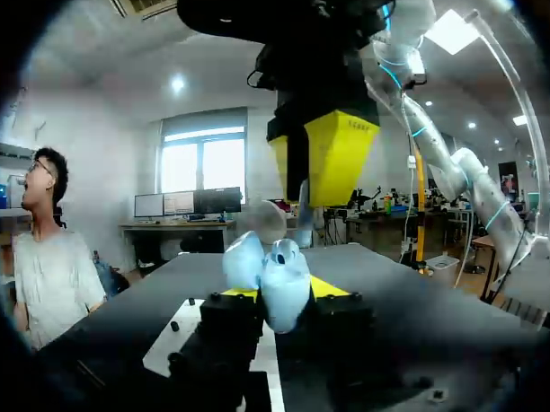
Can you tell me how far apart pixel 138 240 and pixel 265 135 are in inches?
102.70

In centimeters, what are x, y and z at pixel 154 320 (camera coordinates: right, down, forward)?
(-19.7, 18.3, 21.6)

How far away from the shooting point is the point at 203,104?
8.358ft

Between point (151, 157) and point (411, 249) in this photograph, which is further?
point (151, 157)

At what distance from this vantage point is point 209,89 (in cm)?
221.9

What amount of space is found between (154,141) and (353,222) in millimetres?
3308

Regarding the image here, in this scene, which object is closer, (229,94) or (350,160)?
(350,160)

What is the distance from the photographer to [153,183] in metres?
2.688

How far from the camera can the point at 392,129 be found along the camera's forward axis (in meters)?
2.697

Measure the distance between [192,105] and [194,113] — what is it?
0.232 m

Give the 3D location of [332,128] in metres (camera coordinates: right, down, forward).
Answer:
(0.020, -0.027, 0.060)

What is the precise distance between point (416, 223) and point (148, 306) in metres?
2.065

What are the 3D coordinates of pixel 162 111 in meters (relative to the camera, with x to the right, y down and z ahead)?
(-1.897, -1.559, 2.454)

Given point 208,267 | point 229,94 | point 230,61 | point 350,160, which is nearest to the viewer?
point 350,160

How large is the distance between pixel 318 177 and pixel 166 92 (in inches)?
119.91

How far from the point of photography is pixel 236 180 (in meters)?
2.915

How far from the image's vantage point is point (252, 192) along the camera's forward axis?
287.5cm

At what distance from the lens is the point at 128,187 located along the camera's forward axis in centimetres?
229.5

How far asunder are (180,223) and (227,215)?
64.7 centimetres

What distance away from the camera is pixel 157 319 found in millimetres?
221

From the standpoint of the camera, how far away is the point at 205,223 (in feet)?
6.839

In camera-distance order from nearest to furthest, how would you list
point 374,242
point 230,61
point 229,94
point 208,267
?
point 208,267 < point 374,242 < point 230,61 < point 229,94
